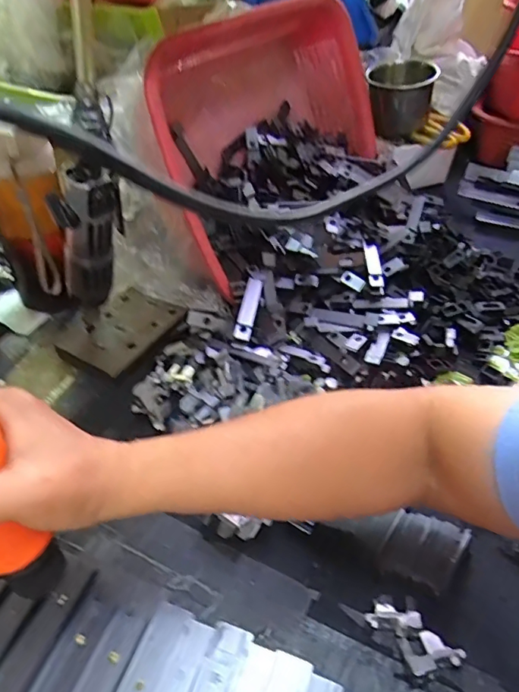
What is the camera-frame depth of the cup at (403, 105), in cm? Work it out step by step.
Edge pixels: (405, 60), (405, 141)
Actual size across the line of sight ≈ 11.9 cm
Size in the image = 141 - 60 = 81 px
Focal length ≈ 490 px
Distance from the camera = focal length * actual size / size in the image = 490 * 11.9 / 81 = 72.0 cm
